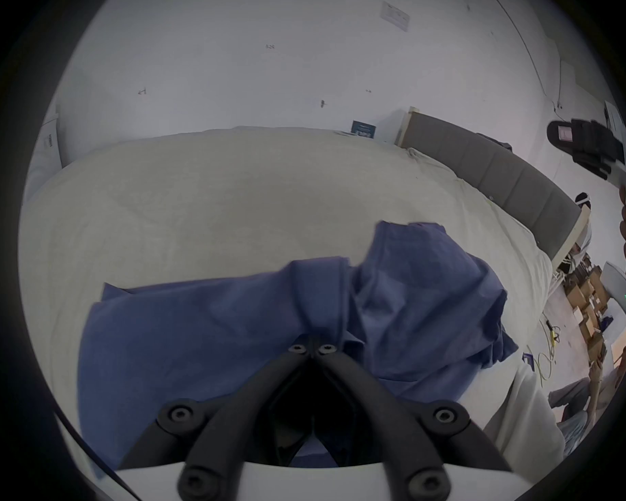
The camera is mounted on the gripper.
The range from the camera to the surface at [407, 287] is sixteen centimetres.
In camera coordinates, the surface at [436, 166] has a depth of eighty centimetres.
The surface at [388, 264] appears at a camera distance of seventeen centimetres.
The surface at [361, 93] sits eighty-eight centimetres from the camera.
In the comparison between the surface at [322, 98] and the surface at [401, 196], the closer to the camera is the surface at [401, 196].
